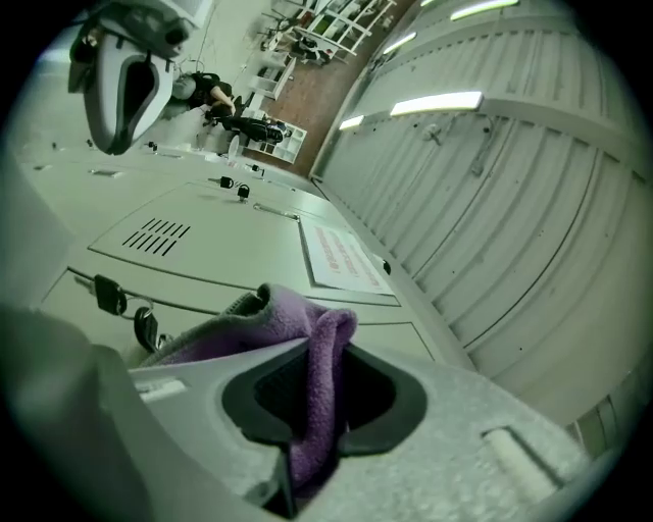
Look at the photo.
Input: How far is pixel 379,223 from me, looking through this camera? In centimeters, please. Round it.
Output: Roughly 201 cm.
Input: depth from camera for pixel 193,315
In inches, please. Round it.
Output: Pixel 193,315 sits about 4 in away.
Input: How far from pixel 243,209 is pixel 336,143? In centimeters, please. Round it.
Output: About 588 cm, straight-line.
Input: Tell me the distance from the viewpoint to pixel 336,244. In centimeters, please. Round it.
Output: The depth is 31 cm.
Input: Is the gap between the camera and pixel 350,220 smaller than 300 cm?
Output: Yes.
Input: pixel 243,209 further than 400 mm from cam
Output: No.
